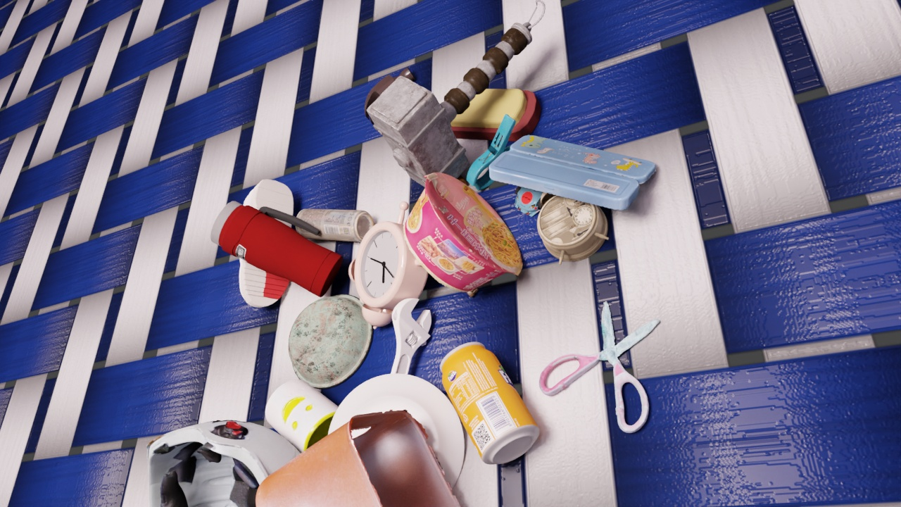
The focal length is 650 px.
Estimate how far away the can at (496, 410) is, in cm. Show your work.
Edge pixels: (456, 347), (518, 457)
Physical span parallel to the image plane ≈ 15.9 cm
Span in the image = sqrt((518 - 456)^2 + (457 - 347)^2) = 126 px
Depth = focal length * physical span / span in the image = 650 * 15.9 / 126 = 82.0 cm
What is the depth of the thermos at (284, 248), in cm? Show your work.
Edge pixels: (217, 218), (335, 277)
Physical span parallel to the image plane ≈ 21.6 cm
Span in the image = sqrt((335 - 217)^2 + (277 - 218)^2) = 132 px
Depth = focal length * physical span / span in the image = 650 * 21.6 / 132 = 106.4 cm
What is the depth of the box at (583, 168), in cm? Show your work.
Edge pixels: (498, 155), (640, 186)
Physical span parallel to the image plane ≈ 20.1 cm
Span in the image = sqrt((640 - 498)^2 + (186 - 155)^2) = 145 px
Depth = focal length * physical span / span in the image = 650 * 20.1 / 145 = 90.1 cm
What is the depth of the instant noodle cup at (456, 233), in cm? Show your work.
Edge pixels: (436, 172), (515, 275)
Physical span parallel to the image plane ≈ 18.2 cm
Span in the image = sqrt((515 - 436)^2 + (275 - 172)^2) = 130 px
Depth = focal length * physical span / span in the image = 650 * 18.2 / 130 = 91.0 cm
